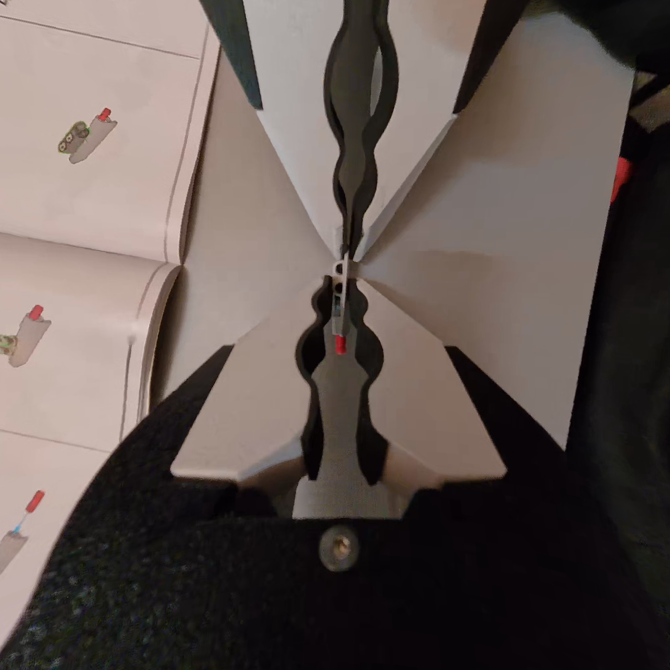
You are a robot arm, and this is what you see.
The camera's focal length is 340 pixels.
Input: How far is point (122, 76) from where the picture was taken?
Output: 15 centimetres
Input: does the camera sit more than 16 centimetres from point (99, 473)
Output: no
Input: Distance from camera: which is greater, point (159, 145) or point (338, 15)?
Output: point (159, 145)
Input: Measure the straight-line distance from point (99, 473) to point (338, 15).
Output: 12 centimetres
